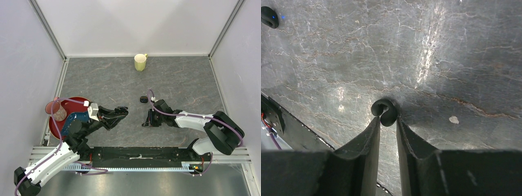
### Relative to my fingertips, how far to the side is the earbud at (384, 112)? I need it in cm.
left: 0.4 centimetres

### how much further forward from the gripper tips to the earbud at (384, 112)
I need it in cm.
1.0 centimetres

